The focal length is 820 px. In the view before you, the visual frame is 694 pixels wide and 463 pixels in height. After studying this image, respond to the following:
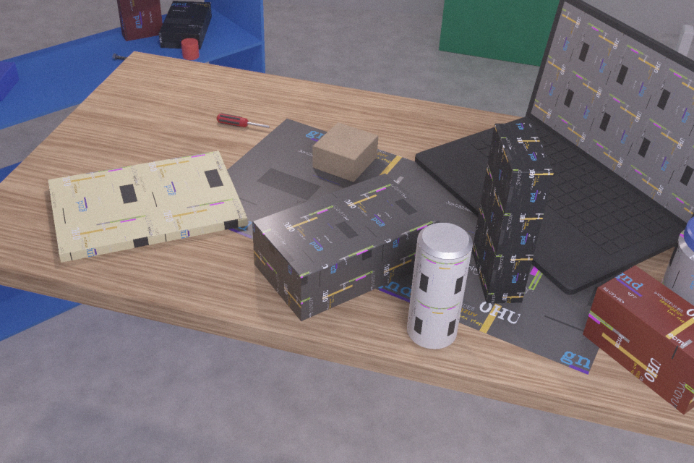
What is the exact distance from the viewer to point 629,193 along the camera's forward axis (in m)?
1.059

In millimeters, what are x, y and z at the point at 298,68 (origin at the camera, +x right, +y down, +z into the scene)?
(-178, -604, 3042)

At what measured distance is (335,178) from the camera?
3.547 feet

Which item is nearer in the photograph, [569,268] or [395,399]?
[569,268]

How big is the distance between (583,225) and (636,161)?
12.0cm

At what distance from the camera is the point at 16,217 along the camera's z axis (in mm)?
997

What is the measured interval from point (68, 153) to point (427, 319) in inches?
22.34

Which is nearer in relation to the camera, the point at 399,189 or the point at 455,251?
the point at 455,251

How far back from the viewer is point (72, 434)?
177.7 centimetres

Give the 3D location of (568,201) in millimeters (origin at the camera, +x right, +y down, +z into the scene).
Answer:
(280, -38, 1039)

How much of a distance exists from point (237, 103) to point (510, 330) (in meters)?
0.561

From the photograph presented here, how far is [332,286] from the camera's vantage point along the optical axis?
2.874ft

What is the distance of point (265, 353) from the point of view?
1973 mm

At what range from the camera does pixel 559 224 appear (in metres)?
1.004

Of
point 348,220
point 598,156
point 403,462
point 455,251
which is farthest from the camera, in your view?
point 403,462

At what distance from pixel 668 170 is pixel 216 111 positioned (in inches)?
24.48

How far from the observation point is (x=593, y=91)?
1079 millimetres
